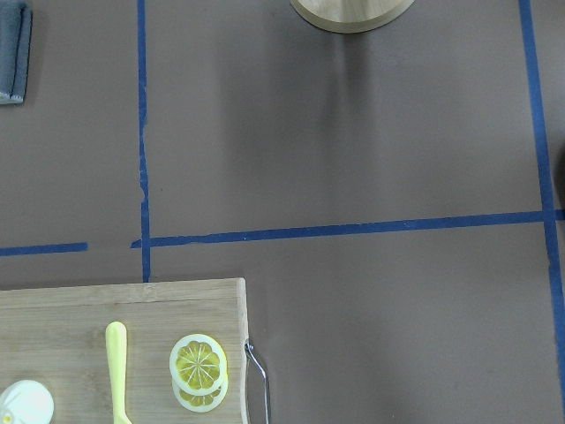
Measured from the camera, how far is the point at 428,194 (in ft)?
1.289

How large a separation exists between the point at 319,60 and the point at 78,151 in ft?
0.961

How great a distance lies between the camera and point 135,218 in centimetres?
45.2

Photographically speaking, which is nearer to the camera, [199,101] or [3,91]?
[199,101]

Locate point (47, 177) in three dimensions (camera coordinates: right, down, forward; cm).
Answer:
(-27.8, -3.9, 47.9)

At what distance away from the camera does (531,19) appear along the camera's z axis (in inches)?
15.21

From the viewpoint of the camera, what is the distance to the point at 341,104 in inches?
16.39

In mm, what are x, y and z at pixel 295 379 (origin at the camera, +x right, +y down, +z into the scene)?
(12, 167, 405)

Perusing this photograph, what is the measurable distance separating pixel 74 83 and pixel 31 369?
1.076 feet

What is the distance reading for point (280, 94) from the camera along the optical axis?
430 mm

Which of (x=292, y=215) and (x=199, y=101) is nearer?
(x=292, y=215)

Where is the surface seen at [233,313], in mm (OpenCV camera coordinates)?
(-50, 102, 406)

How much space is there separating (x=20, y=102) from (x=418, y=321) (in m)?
0.514

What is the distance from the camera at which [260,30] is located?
0.439 metres

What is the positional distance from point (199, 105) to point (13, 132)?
0.241 meters

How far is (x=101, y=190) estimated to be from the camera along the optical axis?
464mm

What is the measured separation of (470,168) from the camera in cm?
38.7

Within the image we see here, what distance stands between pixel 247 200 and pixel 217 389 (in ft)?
0.620

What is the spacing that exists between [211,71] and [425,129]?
0.234 metres

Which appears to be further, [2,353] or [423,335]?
[2,353]

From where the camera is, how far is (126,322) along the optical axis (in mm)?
427
